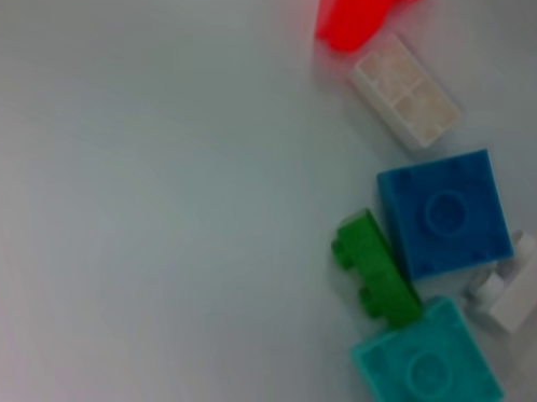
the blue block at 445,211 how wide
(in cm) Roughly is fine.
It's about 3 cm across.
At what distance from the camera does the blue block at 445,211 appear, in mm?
The depth is 186 mm.
